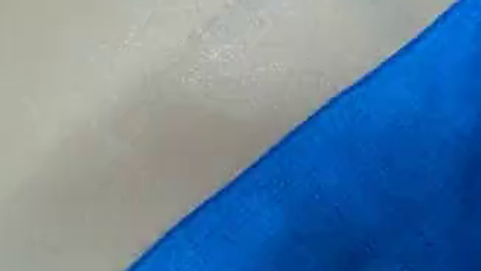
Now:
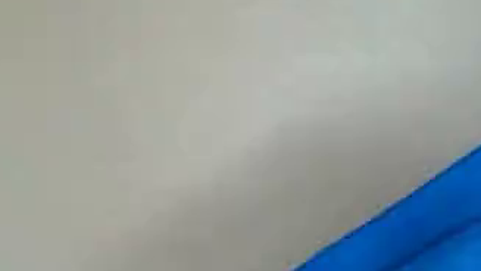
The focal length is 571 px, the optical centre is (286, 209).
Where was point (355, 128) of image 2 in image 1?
[12, 209]
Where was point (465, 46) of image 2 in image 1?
[143, 85]
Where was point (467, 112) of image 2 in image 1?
[158, 174]
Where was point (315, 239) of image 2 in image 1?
out of view
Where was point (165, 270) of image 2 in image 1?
out of view
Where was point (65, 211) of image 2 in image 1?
out of view
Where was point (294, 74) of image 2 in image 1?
out of view
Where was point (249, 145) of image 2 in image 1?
out of view
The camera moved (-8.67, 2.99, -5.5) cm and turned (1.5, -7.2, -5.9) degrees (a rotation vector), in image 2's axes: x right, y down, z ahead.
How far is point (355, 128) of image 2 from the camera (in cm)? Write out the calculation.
In image 1: (12, 209)
Lens distortion: small
Without the rotation = (12, 209) rotated by (-1.5, 7.2, 5.9) degrees = (96, 200)
Parallax in x = 96 - 355 = -259 px
Pixels from centre = 96 - 286 = -190 px
Depth = (focal length * move right - pixels from centre * move ahead) / parallax = (571 * (-8.67) - (-190) * (-5.5)) / (-259) = (-4950.57 - 1045) / (-259) = -5995.57 / (-259) = 23.1 cm
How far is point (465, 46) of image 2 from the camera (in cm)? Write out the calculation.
In image 1: (143, 85)
Lens distortion: small
Without the rotation = (143, 85) rotated by (-1.5, 7.2, 5.9) degrees = (230, 93)
Parallax in x = 230 - 465 = -235 px
Pixels from centre = 230 - 286 = -56 px
Depth = (focal length * move right - pixels from centre * move ahead) / parallax = (571 * (-8.67) - (-56) * (-5.5)) / (-235) = (-4950.57 - 308) / (-235) = -5258.57 / (-235) = 22.4 cm
